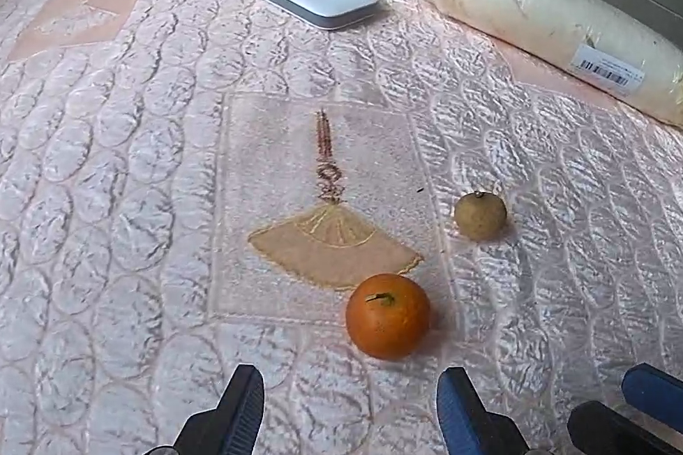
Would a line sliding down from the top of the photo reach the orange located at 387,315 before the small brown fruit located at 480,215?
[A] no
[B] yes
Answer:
[A]
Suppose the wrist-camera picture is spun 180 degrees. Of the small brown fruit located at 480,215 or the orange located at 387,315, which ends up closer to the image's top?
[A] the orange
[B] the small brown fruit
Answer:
[A]
